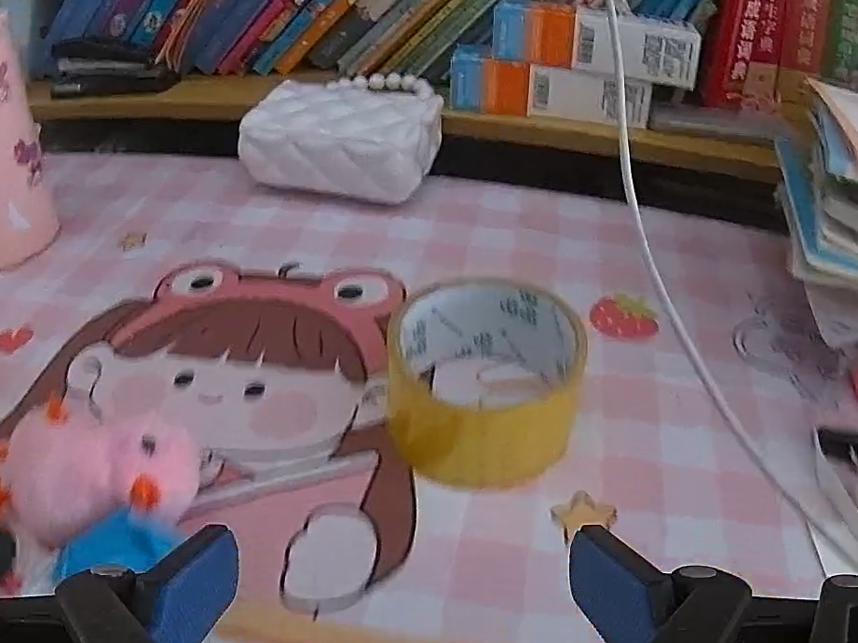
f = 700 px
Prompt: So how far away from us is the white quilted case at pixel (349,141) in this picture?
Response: 40.5 cm

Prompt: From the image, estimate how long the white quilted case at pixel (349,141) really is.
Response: 12.7 cm

